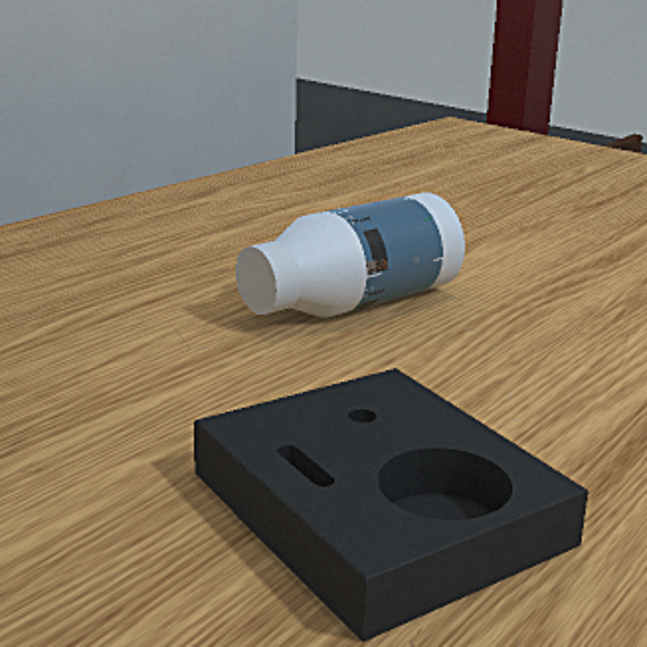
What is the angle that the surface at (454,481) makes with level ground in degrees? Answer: 90 degrees
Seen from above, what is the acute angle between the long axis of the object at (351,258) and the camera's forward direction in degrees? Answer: 50 degrees
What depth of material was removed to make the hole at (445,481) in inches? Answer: 0.7 inches
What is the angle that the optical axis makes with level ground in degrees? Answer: 23 degrees
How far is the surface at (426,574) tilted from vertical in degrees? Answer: 0 degrees
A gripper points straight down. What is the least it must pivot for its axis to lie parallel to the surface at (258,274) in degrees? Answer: 0 degrees
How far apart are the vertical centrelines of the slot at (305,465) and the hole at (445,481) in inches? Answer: 1.7 inches
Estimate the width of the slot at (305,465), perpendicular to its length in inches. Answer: 0.3 inches
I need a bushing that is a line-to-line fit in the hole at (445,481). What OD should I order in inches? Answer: 1.6 inches
